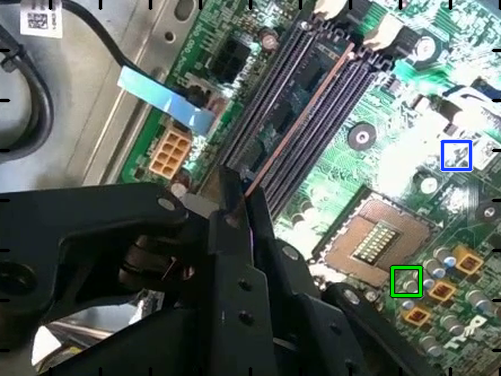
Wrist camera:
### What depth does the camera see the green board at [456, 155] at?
It's 19.5 centimeters away.

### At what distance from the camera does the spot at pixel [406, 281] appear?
Close to 22.3 centimeters.

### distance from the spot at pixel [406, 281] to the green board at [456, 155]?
I'd say 6.7 centimeters.

